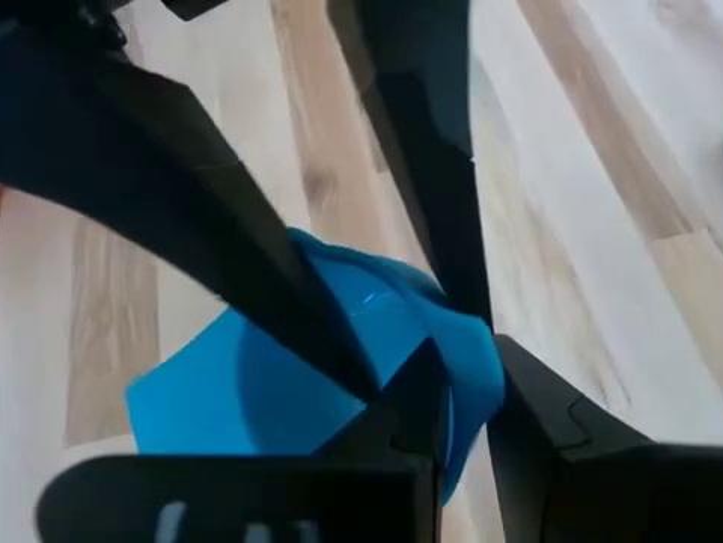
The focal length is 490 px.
### Find the depth of point (80, 522).
about 4 centimetres

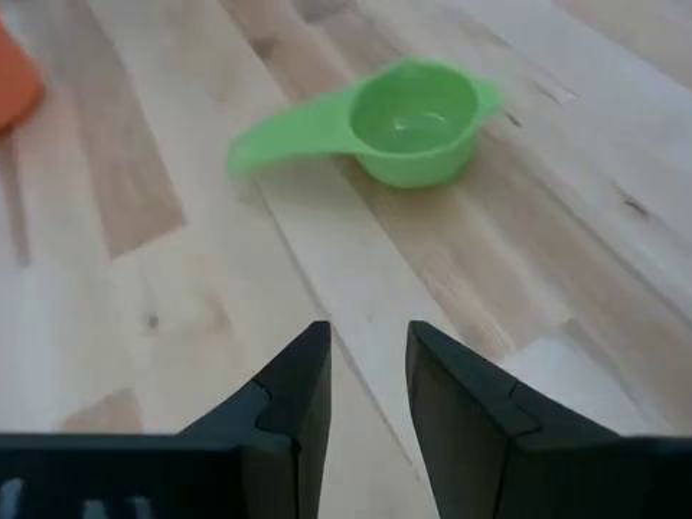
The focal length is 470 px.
### Find the depth of point (392, 77).
about 24 centimetres

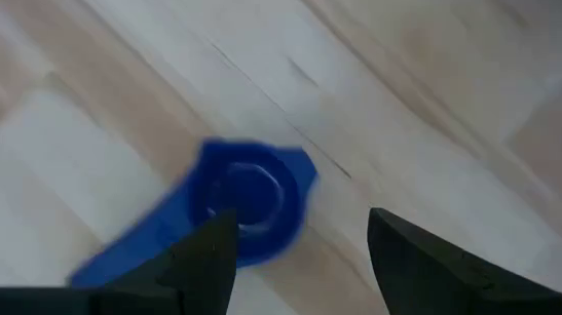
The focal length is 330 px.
### Find the depth of point (246, 290).
about 16 centimetres

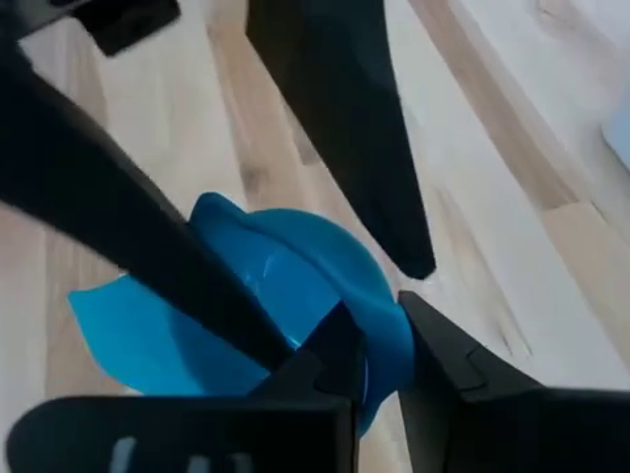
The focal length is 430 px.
### Find the depth of point (33, 365).
about 25 centimetres

